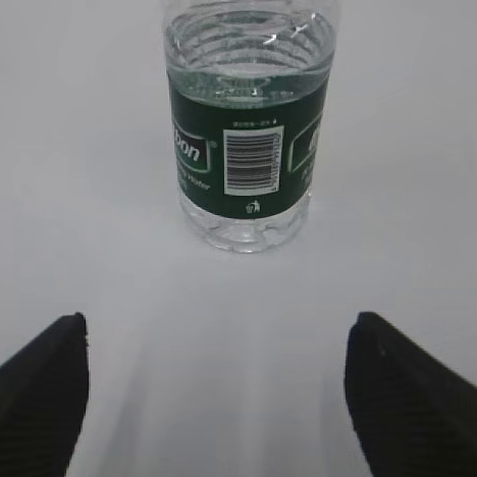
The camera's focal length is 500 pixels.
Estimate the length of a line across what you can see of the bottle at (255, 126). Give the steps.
True span: about 5.5 cm
Endpoints: (173, 126), (319, 126)
Span in pixels = 319 - 173 = 146 px
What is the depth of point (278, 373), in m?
0.183
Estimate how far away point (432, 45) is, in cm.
35.2
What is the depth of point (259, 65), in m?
0.162
